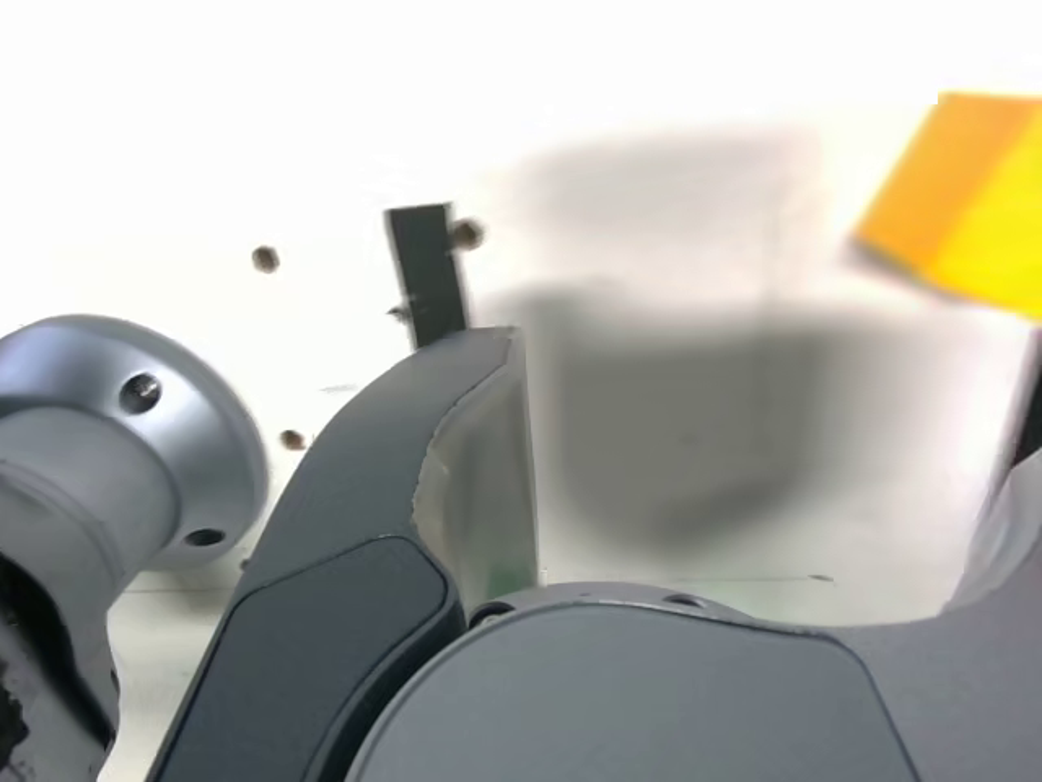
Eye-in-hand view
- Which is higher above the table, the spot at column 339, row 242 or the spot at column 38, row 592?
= spot at column 38, row 592
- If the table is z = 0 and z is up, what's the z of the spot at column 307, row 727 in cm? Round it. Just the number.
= 15
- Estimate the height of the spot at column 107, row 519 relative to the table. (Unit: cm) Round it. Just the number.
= 5
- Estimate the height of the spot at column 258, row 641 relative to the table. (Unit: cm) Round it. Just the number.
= 14
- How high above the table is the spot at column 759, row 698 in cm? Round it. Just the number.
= 15
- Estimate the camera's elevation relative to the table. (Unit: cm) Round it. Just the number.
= 19
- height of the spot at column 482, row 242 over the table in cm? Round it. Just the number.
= 0
